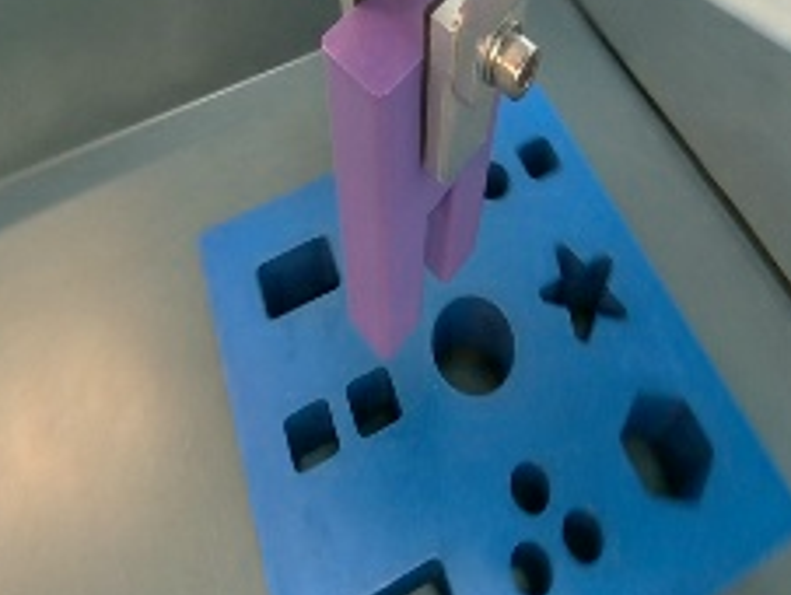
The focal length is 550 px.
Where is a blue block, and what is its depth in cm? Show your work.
Location: (551, 460)
Endpoints: (253, 510), (691, 332)
Size in pixels = √((691 − 253)² + (510 − 332)²) = 473 px
True size ≈ 22.7 cm
Distance from the camera = focal length × true size / size in pixels = 550 × 22.7 / 473 = 26.4 cm
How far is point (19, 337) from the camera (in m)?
0.343
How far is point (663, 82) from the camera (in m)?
0.407
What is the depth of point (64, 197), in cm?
39.1
